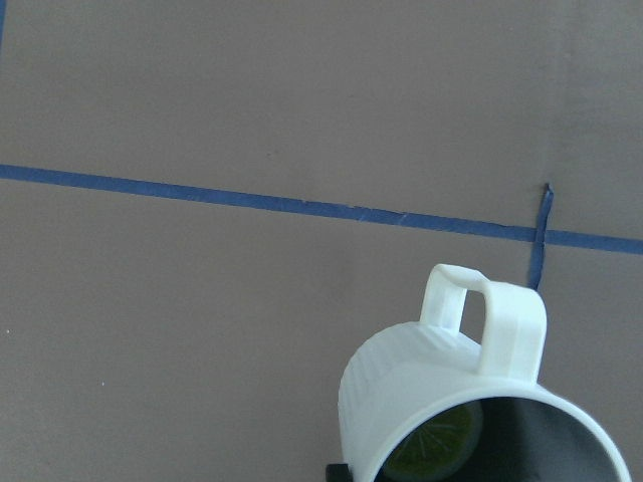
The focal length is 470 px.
Seen from the camera, the spot at <333, 40> lies at a depth of 0.329 m.
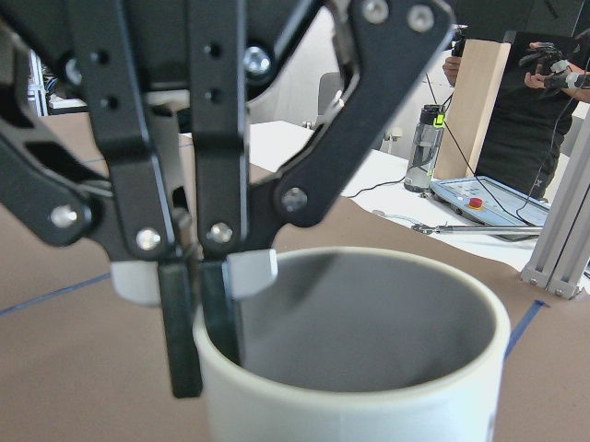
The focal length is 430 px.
Seen from the camera, the spot at <488, 49> lies at a depth of 1.122 m.
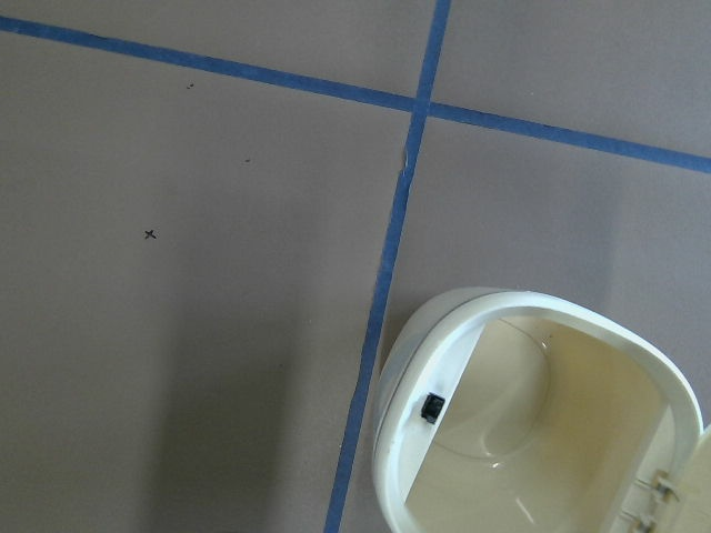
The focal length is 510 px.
Seen from the camera, the spot at <266, 228> lies at a depth of 0.357 m.
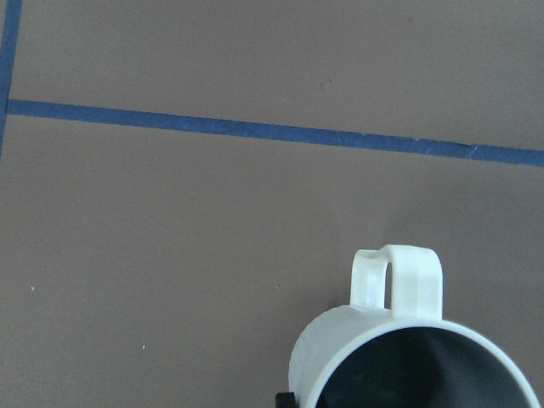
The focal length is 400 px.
Seen from the camera, the spot at <53, 235> lies at a depth of 0.250 m.
